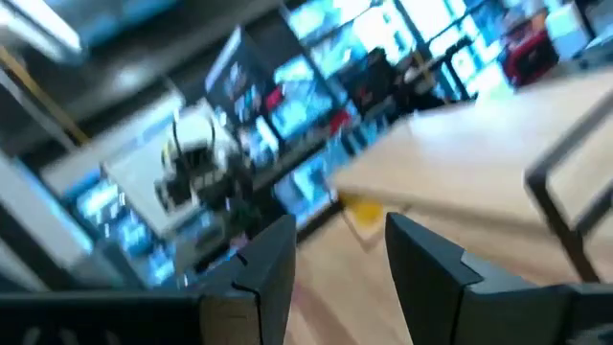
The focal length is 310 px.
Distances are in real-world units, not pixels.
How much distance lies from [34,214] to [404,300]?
342.5cm

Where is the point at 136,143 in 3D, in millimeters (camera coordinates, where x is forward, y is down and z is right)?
(2865, -276, -1642)

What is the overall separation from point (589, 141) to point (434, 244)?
204 millimetres

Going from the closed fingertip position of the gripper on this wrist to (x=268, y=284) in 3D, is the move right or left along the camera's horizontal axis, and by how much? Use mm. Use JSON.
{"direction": "left", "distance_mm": 20}

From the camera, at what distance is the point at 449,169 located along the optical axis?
0.991 feet

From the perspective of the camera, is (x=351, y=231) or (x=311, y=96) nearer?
(x=351, y=231)

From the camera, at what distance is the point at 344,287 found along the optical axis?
51.3cm

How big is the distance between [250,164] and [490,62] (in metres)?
3.45

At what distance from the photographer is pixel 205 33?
3011 mm

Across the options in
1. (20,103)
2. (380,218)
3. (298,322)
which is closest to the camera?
(298,322)

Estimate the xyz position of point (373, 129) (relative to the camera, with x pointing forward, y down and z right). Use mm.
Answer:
(2903, -403, 567)

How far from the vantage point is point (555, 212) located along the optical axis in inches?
6.44

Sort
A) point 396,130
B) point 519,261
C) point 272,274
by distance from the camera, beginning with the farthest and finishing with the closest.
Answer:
point 396,130
point 519,261
point 272,274

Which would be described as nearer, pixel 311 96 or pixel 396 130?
pixel 396 130

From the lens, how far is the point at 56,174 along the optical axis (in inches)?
105.99

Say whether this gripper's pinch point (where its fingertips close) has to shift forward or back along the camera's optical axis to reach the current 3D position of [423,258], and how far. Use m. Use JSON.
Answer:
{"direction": "back", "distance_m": 0.034}

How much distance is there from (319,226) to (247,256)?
0.74 metres

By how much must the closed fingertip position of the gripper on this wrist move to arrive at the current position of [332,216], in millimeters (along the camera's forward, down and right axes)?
(707, 95, 43)

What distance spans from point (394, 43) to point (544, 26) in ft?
5.35

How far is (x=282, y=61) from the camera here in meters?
3.29

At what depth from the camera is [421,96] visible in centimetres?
285.5

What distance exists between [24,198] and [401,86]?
327.5 centimetres

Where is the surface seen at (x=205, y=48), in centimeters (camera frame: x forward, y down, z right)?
(301.5, -122.0, -105.0)

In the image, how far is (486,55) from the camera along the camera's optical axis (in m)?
3.26

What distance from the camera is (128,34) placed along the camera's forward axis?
9.246 feet

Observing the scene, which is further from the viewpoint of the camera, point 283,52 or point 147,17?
point 283,52

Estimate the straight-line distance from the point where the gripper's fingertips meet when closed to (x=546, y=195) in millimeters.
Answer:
128
